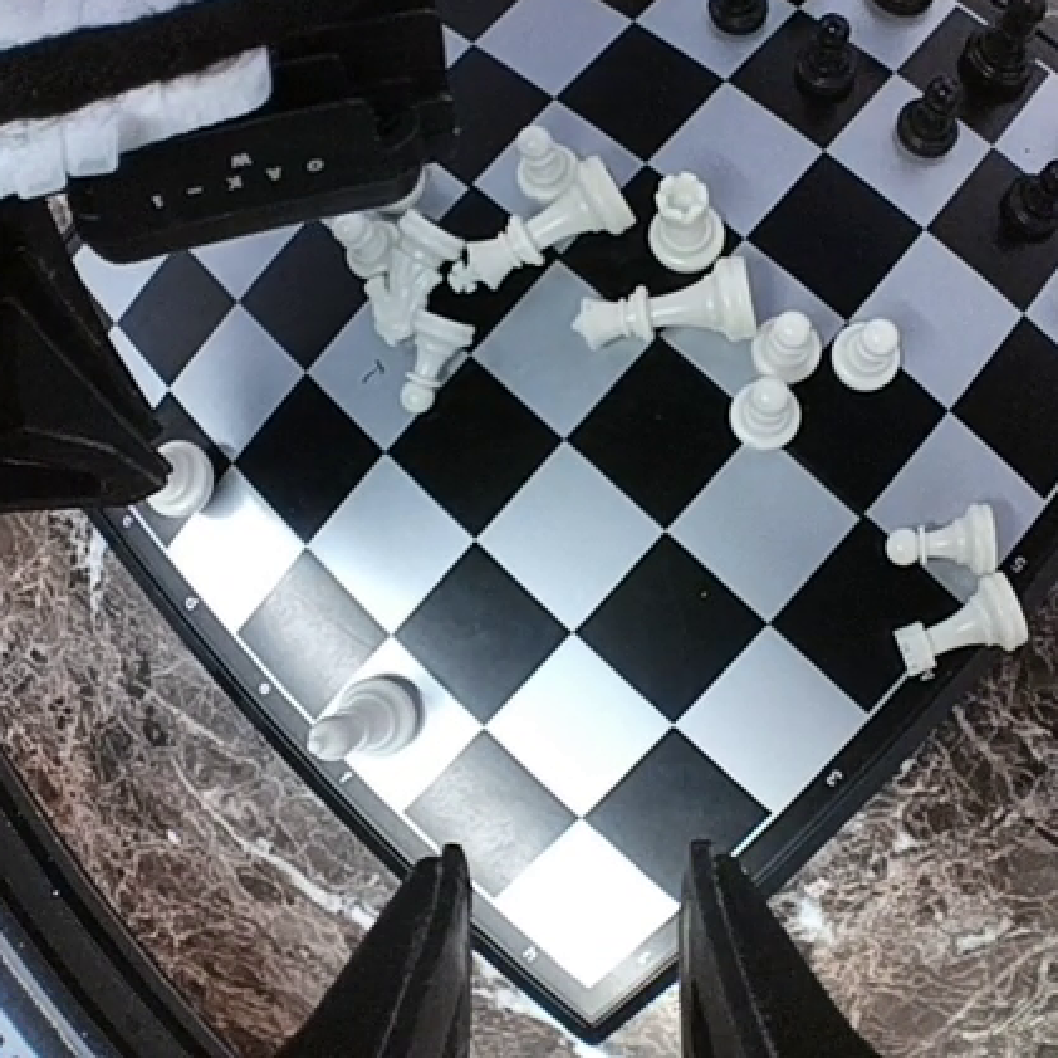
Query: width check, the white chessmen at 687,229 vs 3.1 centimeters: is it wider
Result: No
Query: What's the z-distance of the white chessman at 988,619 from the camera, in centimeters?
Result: 16.7 centimeters
